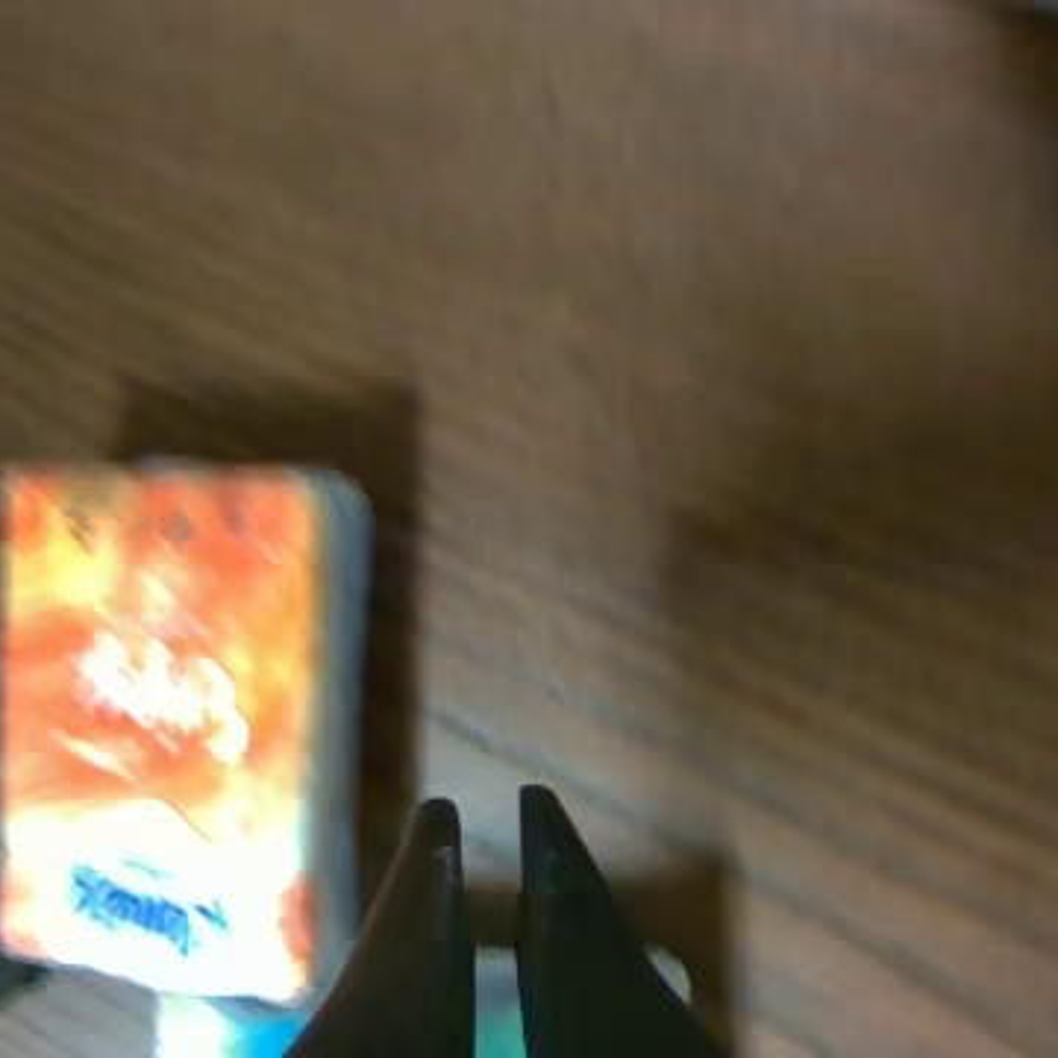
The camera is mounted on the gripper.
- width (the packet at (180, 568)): 5.3 cm
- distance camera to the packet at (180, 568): 13.5 cm
